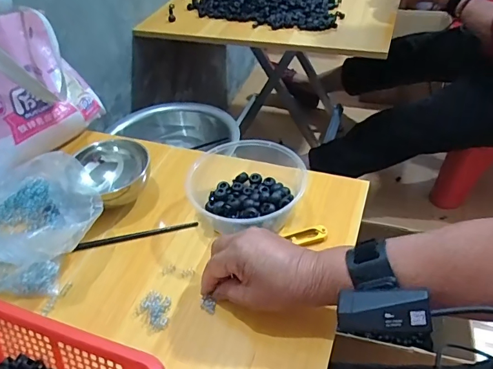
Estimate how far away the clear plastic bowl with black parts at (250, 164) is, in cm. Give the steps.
Edge pixels: (185, 184), (306, 184)
Real size: about 15.3 cm
Size in pixels = 306 - 185 = 121 px
Focal length: about 420 px
Distance from the camera = focal length * real size / size in pixels = 420 * 15.3 / 121 = 53.1 cm
